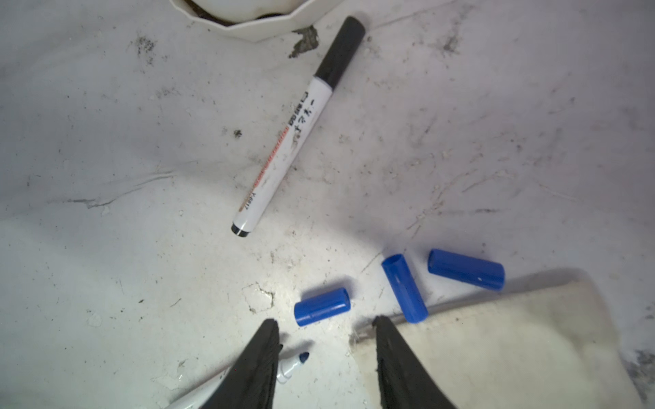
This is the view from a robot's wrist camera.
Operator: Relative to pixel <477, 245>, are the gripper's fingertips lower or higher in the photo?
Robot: lower
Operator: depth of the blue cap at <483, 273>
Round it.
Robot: approx. 12 cm
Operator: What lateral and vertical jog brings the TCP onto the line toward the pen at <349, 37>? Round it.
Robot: 2 cm right, 10 cm up
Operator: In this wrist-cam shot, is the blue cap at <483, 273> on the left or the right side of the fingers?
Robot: right
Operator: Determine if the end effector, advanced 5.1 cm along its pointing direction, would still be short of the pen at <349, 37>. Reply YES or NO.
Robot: YES
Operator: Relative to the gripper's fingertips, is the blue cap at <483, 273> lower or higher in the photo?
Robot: higher
